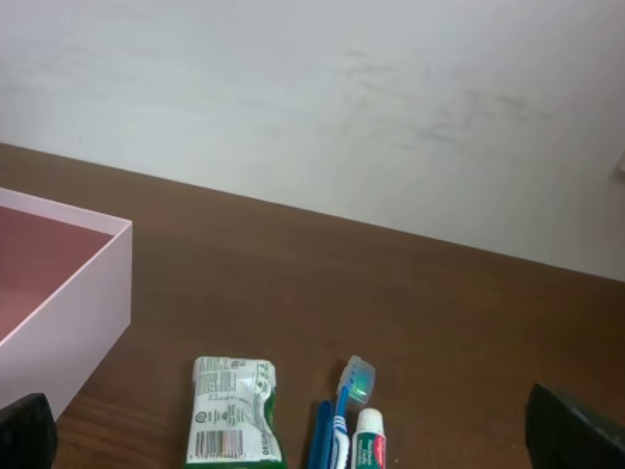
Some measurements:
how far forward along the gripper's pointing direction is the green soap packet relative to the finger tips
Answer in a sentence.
Projected onto the approach axis, the distance from the fingertips to the green soap packet comes to 10.4cm.
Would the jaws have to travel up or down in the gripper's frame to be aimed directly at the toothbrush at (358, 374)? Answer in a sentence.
For pointing at the toothbrush at (358, 374), the required vertical shift in the gripper's frame is down.
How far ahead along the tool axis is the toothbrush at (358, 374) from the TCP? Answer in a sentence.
For the fingertips to be even with the toothbrush at (358, 374), the arm must advance 20.2cm.
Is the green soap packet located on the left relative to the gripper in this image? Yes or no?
yes
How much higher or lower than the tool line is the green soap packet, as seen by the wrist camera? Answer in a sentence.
The TCP, moving up or down in the tool frame to center on the green soap packet, needs to go 12.9cm down.
